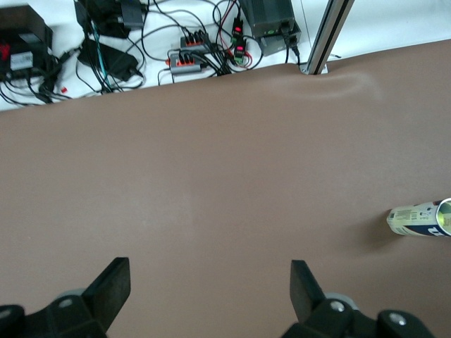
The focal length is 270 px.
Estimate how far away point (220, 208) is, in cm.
76.9
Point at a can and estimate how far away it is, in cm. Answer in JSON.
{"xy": [428, 218], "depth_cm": 54.8}
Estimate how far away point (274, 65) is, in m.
0.839
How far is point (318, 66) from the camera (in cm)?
77.3
